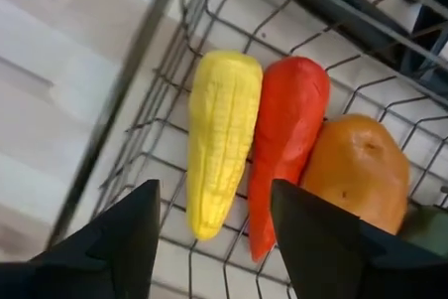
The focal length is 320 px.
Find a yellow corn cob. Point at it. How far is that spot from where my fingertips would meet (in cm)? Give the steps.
Where the fingertips would meet: at (224, 197), depth ≈ 10.9 cm
Yellow corn cob: at (228, 77), depth ≈ 18.1 cm
Forward = object depth - fingertip depth = 18.1 - 10.9 = 7.2 cm
Right of the fingertips ≈ 0.9 cm
Down from the fingertips ≈ -5.5 cm
Distance = sqrt(forward^2 + right^2 + down^2) = sqrt(7.2^2 + 0.9^2 + (-5.5)^2) = 9.1 cm
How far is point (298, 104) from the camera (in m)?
0.196
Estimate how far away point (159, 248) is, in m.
0.237
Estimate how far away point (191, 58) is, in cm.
21.7
